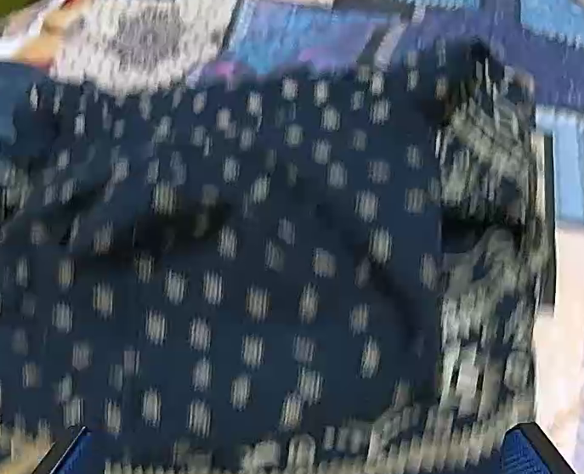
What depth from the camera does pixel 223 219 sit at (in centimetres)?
28.0

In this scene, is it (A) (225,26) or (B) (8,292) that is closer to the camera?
(B) (8,292)

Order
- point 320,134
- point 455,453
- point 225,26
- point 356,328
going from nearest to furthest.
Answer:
point 455,453, point 356,328, point 320,134, point 225,26

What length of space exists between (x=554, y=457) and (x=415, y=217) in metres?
0.187

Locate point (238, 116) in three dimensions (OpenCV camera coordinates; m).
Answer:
(-0.036, -0.082, 0.349)

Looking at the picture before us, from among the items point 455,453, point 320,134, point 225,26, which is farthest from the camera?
point 225,26

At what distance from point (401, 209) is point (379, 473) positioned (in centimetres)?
13.4

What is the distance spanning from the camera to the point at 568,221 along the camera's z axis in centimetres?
31.7

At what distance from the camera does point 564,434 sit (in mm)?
214

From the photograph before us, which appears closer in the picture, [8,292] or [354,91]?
[8,292]

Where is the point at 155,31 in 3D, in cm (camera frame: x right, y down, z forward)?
(-17.6, -26.7, 62.2)

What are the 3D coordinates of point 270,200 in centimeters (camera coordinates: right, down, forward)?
(-1.2, -2.1, 29.2)

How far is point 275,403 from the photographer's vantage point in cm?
23.4

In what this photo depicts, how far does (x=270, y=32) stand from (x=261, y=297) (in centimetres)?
42.7

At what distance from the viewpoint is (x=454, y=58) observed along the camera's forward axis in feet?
1.124

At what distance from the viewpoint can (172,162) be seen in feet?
0.985

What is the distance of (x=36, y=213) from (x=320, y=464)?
0.233m

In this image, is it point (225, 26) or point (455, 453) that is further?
point (225, 26)

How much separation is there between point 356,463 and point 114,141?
27.5 cm

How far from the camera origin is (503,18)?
51.2 centimetres

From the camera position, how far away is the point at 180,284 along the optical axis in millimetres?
268

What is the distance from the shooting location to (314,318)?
10.17 inches

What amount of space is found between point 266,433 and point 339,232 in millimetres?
110
